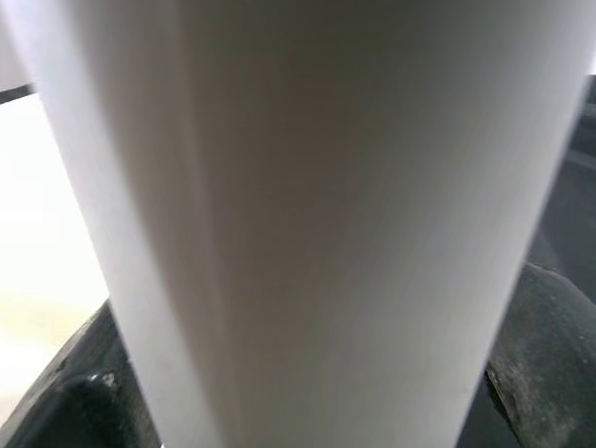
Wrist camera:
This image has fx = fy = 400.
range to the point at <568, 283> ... 7 cm.
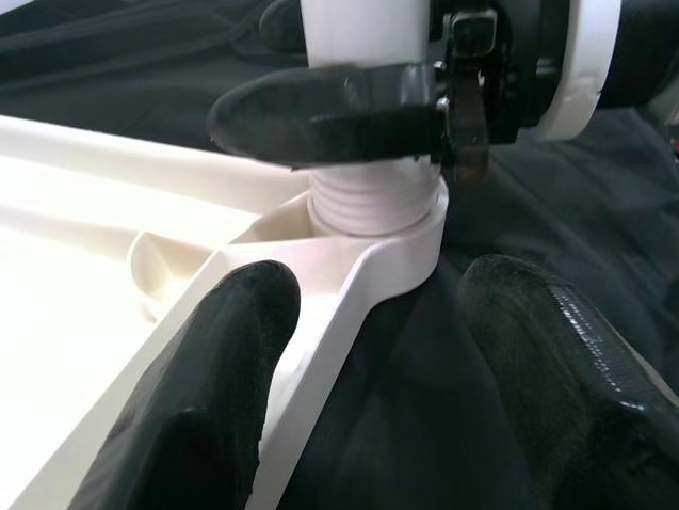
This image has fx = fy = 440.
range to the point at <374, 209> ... 15 cm.
